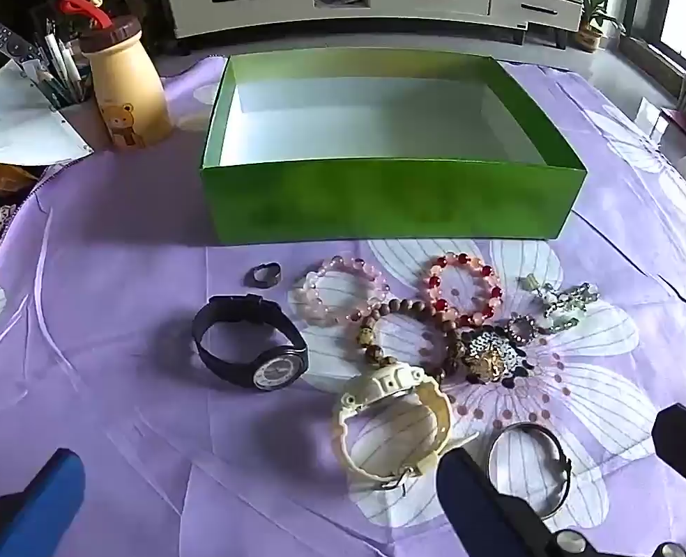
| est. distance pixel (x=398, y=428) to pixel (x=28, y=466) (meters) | 0.232 |
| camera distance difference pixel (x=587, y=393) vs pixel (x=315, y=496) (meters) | 0.043 |
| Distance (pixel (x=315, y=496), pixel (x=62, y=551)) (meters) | 0.152 |
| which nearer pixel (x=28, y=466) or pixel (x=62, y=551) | pixel (x=62, y=551) |
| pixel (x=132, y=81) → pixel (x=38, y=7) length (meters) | 3.536 |
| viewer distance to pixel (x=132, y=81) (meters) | 0.354 |
